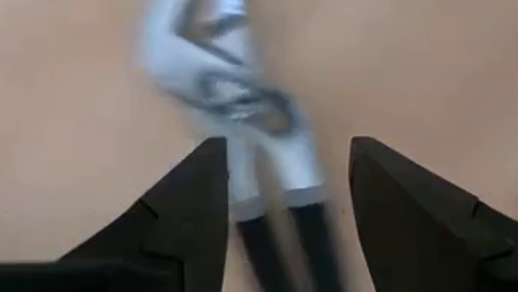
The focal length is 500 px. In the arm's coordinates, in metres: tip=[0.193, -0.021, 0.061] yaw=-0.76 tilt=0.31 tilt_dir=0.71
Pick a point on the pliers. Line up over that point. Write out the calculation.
Pliers: at (236, 108)
Where the gripper would land: (271, 124)
Offset right in the picture ≈ -0.012 m
Offset up in the picture ≈ 0.005 m
Picture right, in the arm's axes = (cos(yaw), sin(yaw)) = (cos(-0.76), sin(-0.76)) = (0.725, -0.689)
Picture up, in the arm's axes = (-sin(yaw), cos(yaw)) = (0.689, 0.725)
Move = offset right × picture right + offset up × picture up = -0.012 × (0.725, -0.689) + 0.005 × (0.689, 0.725) = (-0.005, 0.012) m
New position = tip + move = (0.193, -0.021) + (-0.005, 0.012) = (0.188, -0.009) m
Length of the move = √((-0.005)² + 0.012²) = 0.013 m
Lined up to begin with (within 0.02 m)? 0.013 < 0.02, so yes
